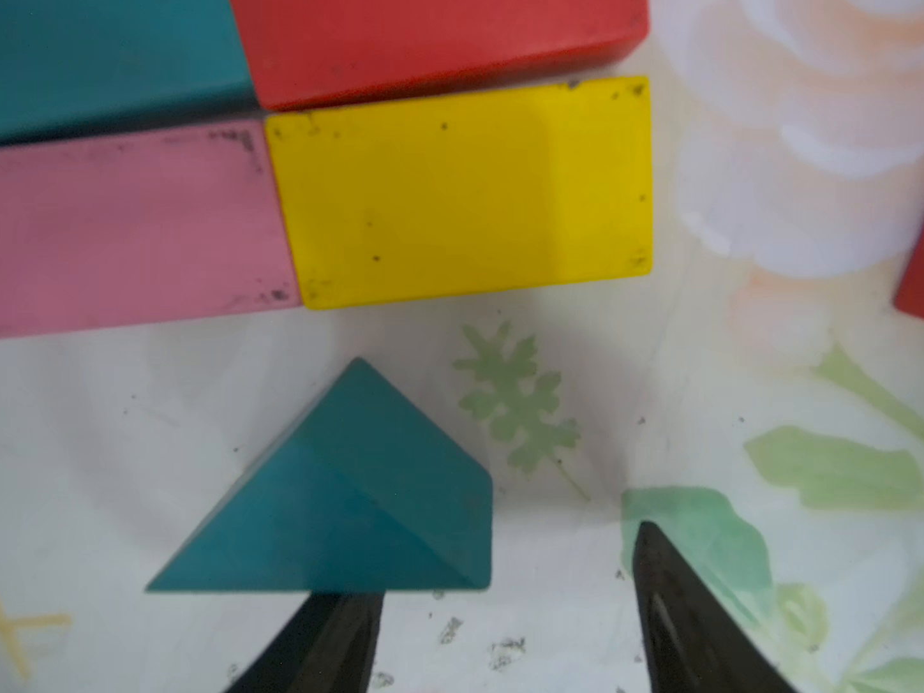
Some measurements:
The gripper must shift which way to line up with the free teal triangle near 364,505, left or right? Reply in plain English. Answer: left
Estimate the left/right move needed to align the gripper with the pink brick near 121,228. Report lengths in centimeters. Reply in plain English. Answer: 6.4 cm left, more or less.
How far left or right should I steer the arm to line up with the yellow brick near 483,191? Report lengths in centimeters. Reply in plain English. Answer: Close to 0.5 cm left.
What is the projected distance from the fingertips to the yellow brick near 483,191 along the approach direction? Report lengths in centimeters. Reply in plain English. Answer: That'd be 0.8 cm.
How far away along the pointing direction is the pink brick near 121,228 from the gripper fingertips? Report lengths in centimeters. Reply in plain English. Answer: 0.5 cm in the pointing direction.
